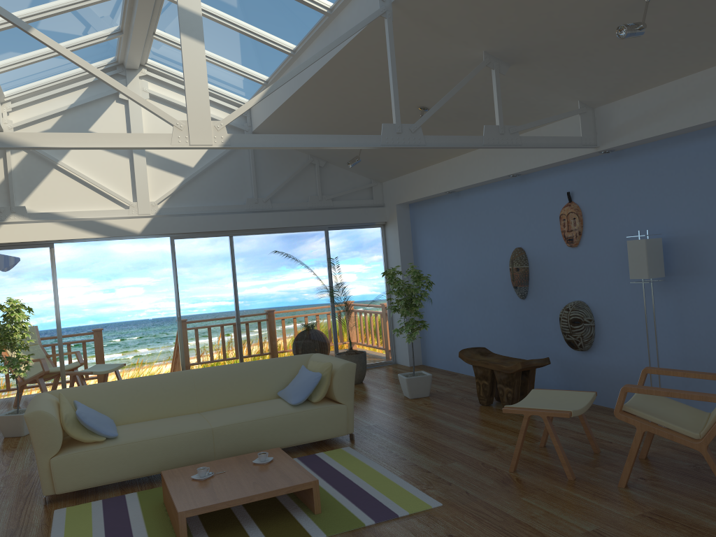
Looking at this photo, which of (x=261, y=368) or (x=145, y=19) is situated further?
(x=145, y=19)

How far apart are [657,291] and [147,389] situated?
417cm

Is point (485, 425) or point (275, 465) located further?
point (485, 425)

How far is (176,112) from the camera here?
300 inches

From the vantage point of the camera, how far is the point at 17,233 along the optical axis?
6.81 m

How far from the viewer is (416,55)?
16.3 ft

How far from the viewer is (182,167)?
764cm

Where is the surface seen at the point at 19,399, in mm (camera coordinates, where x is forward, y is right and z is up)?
(6885, -3762, -1456)

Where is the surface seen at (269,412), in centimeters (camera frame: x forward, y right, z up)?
(483, -69, -112)

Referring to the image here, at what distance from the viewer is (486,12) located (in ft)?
13.7

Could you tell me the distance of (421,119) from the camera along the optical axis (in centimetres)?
441

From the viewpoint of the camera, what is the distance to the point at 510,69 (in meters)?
4.81

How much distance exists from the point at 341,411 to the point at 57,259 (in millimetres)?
10095

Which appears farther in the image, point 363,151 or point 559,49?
point 363,151

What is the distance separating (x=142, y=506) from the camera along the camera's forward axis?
398cm

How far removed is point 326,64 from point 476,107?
1407 millimetres

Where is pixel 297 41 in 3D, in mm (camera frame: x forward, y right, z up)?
(5940, -579, 2174)

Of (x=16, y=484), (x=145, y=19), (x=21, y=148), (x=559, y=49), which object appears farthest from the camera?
(x=145, y=19)

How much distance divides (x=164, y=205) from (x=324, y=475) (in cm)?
447

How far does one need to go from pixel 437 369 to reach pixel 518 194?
8.92 feet

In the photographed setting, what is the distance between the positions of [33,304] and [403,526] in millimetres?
5387

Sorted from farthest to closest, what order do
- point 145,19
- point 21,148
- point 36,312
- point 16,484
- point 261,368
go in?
point 36,312
point 145,19
point 261,368
point 16,484
point 21,148

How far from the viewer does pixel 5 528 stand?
12.6 ft
